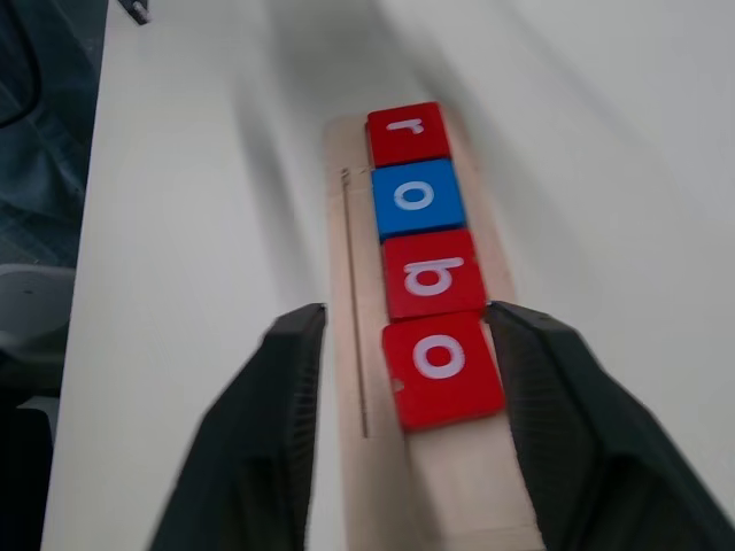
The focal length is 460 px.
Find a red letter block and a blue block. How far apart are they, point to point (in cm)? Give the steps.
Red letter block: at (440, 361), depth ≈ 13.2 cm
Blue block: at (417, 195), depth ≈ 16.6 cm
Offset in the image plane ≈ 5.4 cm
Depth offset = 16.6 - 13.2 = 3.4 cm
Distance = sqrt(offset in the image plane^2 + depth offset^2) = sqrt(5.4^2 + 3.4^2) = 6.4 cm
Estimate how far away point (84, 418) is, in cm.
15.8
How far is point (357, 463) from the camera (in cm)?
13.0
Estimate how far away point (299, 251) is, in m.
0.177
